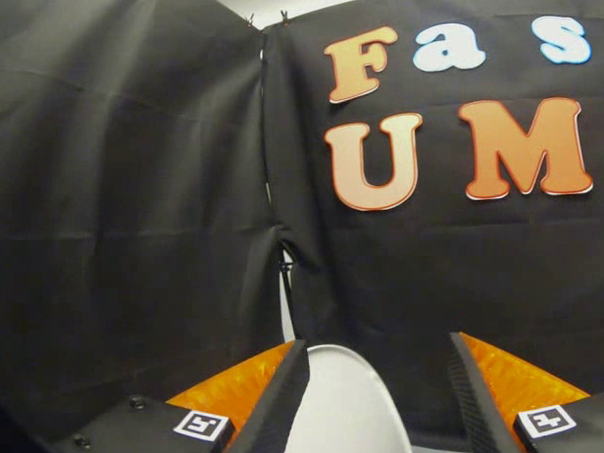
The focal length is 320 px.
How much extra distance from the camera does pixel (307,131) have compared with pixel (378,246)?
16.8 cm
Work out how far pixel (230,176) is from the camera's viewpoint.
109.3 cm
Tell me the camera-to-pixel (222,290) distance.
98.5 cm
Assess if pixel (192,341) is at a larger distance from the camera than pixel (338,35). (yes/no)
no
